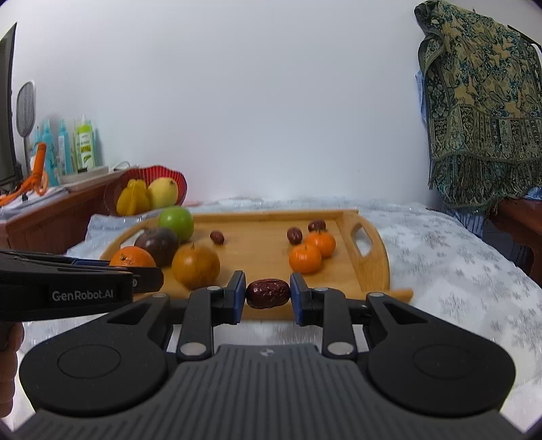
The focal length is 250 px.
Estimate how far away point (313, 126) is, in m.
0.684
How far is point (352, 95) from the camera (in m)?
0.641
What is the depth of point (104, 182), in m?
0.584
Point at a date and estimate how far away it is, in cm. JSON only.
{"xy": [267, 292], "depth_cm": 12.8}
